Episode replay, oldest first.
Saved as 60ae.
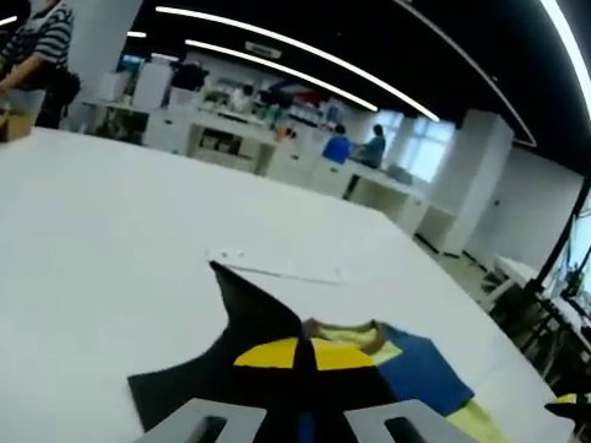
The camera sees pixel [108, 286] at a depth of 27 centimeters.
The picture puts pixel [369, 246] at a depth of 74 centimeters.
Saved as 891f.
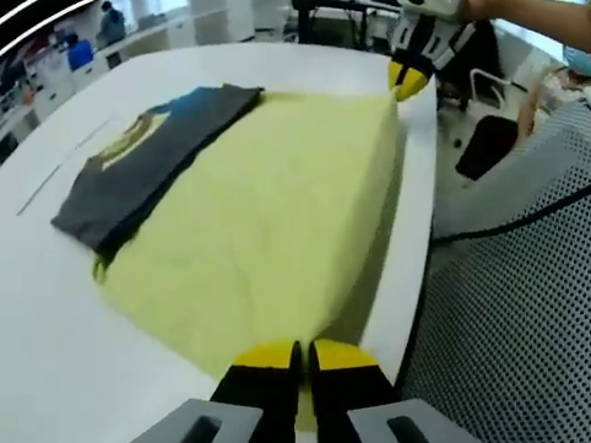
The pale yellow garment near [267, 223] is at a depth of 22 centimeters.
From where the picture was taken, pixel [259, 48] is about 59 centimeters away.
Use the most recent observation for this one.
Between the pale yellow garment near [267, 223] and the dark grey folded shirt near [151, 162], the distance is 18 centimeters.
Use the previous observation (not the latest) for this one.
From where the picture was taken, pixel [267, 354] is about 9 centimeters away.
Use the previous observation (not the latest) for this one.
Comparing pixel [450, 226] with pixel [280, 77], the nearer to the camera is pixel [450, 226].
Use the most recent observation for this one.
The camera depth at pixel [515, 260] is 11 centimeters.
